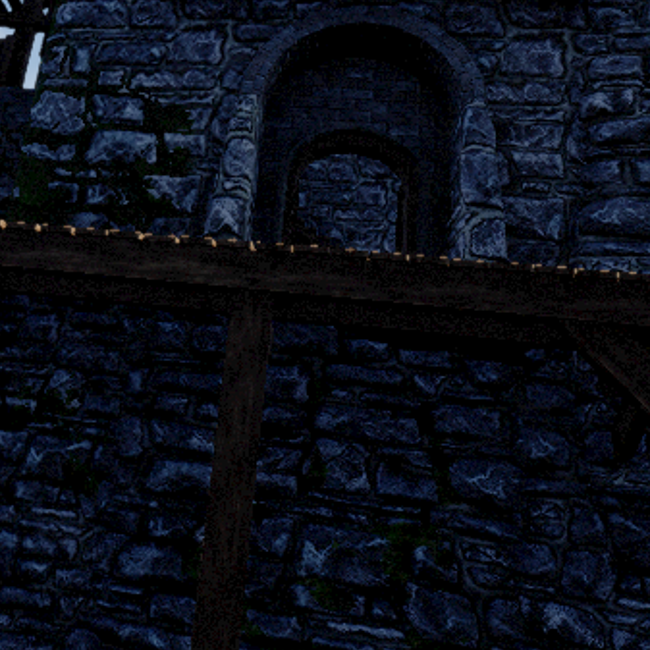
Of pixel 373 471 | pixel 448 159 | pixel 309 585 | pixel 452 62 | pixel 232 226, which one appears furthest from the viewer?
pixel 448 159

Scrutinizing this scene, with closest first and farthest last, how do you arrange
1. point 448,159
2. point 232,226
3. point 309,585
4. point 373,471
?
1. point 309,585
2. point 373,471
3. point 232,226
4. point 448,159

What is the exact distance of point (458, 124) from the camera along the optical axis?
8.71 meters

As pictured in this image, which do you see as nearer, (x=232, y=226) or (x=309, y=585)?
(x=309, y=585)

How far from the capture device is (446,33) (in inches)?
337

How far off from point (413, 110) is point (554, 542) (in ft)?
19.4

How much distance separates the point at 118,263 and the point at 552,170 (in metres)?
5.91

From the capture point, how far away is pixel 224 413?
16.4 feet

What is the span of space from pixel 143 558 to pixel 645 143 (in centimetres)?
773

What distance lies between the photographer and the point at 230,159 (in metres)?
8.05

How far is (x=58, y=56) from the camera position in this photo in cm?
842

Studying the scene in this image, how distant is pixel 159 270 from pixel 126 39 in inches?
212

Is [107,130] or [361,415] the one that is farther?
[107,130]

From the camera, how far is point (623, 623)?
6.93m

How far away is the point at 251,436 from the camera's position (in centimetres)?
499

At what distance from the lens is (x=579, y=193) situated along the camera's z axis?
27.3ft

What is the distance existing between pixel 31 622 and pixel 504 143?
7.90m

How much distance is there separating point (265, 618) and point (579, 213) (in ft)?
19.6

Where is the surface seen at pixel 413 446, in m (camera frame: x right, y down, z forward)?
(0.92, 1.29, 7.39)

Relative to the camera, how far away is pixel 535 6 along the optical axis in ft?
28.6

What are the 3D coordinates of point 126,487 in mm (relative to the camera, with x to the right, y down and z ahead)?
(-2251, 1789, 7025)

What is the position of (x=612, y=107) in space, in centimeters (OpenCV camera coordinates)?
(368, -287, 835)
